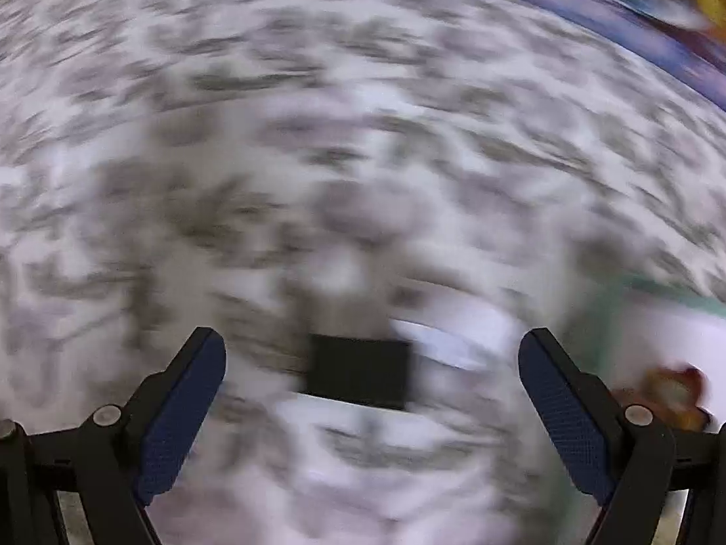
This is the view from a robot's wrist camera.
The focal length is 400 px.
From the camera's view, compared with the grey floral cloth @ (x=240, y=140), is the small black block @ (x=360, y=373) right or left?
Right.
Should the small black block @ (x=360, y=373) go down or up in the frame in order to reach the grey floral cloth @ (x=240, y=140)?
Up.
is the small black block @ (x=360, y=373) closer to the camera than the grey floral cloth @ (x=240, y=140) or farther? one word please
Closer.
